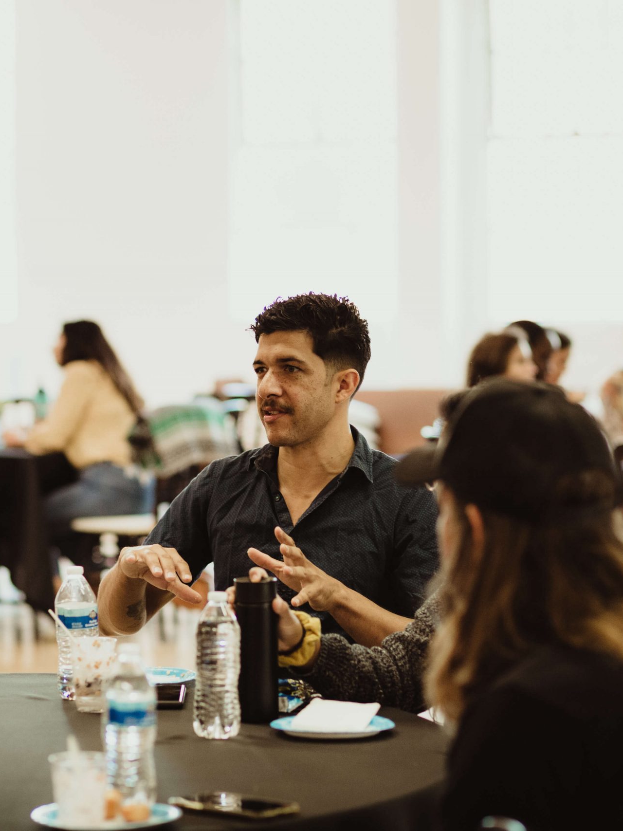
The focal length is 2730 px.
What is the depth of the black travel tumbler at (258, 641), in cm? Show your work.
Edges: (249, 577), (257, 723)
Physical size ≈ 20.7 cm
Apparent size = sqrt((257 - 249)^2 + (723 - 577)^2) = 146 px
Distance from the camera = focal length * physical size / apparent size = 2730 * 20.7 / 146 = 387.1 cm
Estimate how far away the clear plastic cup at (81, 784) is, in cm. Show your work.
Edges: (78, 751), (78, 827)
Physical size ≈ 9.4 cm
Apparent size = 827 - 751 = 76 px
Distance from the camera = focal length * physical size / apparent size = 2730 * 9.4 / 76 = 337.7 cm
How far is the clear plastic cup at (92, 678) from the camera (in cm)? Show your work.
Edges: (93, 636), (93, 712)
Physical size ≈ 11.0 cm
Apparent size = 712 - 636 = 76 px
Distance from the camera = focal length * physical size / apparent size = 2730 * 11.0 / 76 = 395.1 cm
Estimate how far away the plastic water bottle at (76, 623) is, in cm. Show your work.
Edges: (66, 572), (73, 697)
Physical size ≈ 19.0 cm
Apparent size = sqrt((73 - 66)^2 + (697 - 572)^2) = 125 px
Distance from the camera = focal length * physical size / apparent size = 2730 * 19.0 / 125 = 415.0 cm
